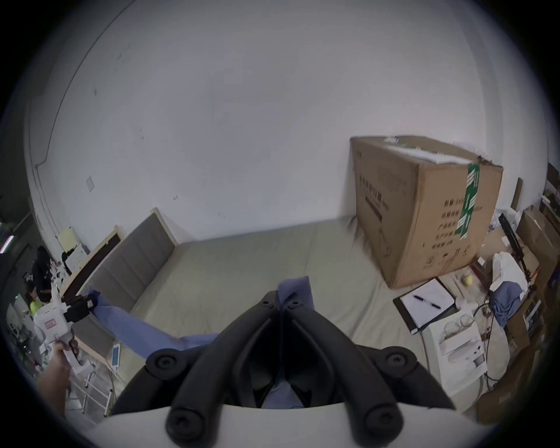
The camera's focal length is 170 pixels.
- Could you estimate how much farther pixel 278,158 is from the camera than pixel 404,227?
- About 48.7 cm.
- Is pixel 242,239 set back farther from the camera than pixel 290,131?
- Yes.
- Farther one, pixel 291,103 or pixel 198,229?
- Pixel 198,229.
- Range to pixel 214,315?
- About 64.0 cm.
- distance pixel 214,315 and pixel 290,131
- About 99.7 cm.
